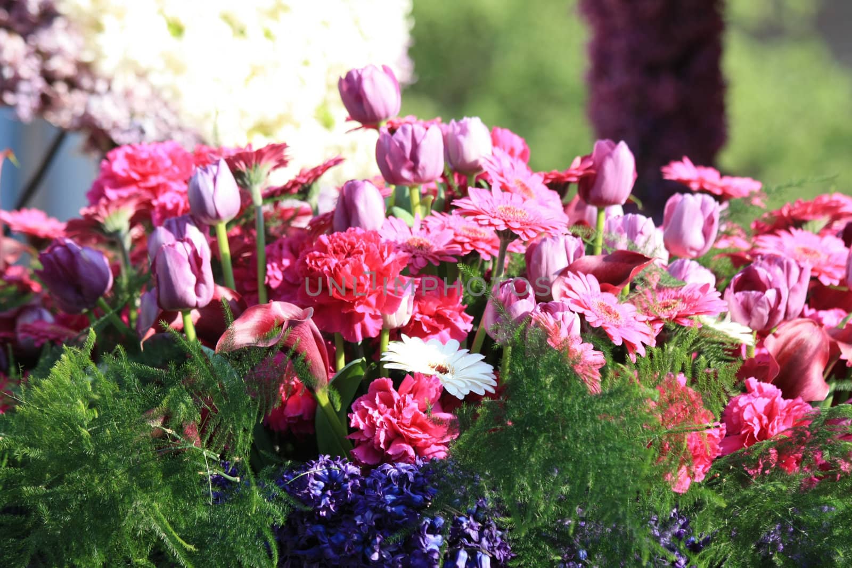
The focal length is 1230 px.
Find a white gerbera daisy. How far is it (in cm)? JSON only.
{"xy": [442, 364], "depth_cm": 79.3}
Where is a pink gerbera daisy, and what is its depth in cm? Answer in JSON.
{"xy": [509, 214], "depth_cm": 82.0}
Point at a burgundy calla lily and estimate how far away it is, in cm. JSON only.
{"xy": [278, 330], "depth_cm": 77.8}
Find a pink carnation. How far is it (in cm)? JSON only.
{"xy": [687, 431], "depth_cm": 73.6}
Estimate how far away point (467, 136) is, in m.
0.903
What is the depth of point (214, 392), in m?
0.765
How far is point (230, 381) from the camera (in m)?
0.761
